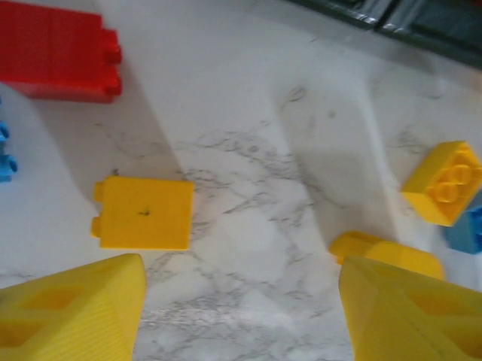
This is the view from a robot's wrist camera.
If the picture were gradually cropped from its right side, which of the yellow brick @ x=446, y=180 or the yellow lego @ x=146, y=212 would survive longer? The yellow lego
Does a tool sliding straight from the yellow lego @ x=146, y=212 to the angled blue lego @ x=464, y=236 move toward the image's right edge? Yes
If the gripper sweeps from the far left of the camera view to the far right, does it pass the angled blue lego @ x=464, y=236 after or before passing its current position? After
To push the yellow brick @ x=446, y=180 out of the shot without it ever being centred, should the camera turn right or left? Left
